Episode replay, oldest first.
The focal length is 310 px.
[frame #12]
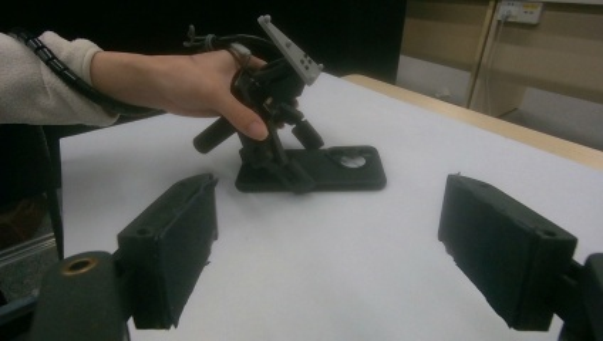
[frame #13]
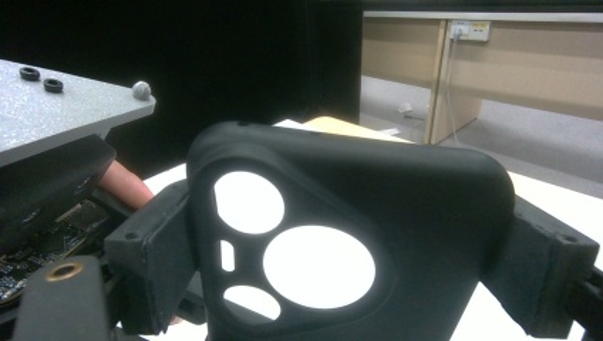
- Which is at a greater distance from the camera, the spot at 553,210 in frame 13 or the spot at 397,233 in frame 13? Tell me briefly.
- the spot at 553,210 in frame 13
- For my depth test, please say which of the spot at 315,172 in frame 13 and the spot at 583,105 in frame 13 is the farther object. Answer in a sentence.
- The spot at 583,105 in frame 13 is farther.
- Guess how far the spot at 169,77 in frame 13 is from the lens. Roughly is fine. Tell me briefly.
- 108 centimeters, roughly.
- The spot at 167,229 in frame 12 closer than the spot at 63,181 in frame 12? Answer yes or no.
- Yes
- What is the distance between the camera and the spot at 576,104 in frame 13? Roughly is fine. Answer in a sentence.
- It's about 127 centimeters away.
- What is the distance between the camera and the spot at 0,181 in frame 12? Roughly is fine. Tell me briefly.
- 111 centimeters or so.
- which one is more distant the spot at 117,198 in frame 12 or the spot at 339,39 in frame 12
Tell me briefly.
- the spot at 339,39 in frame 12
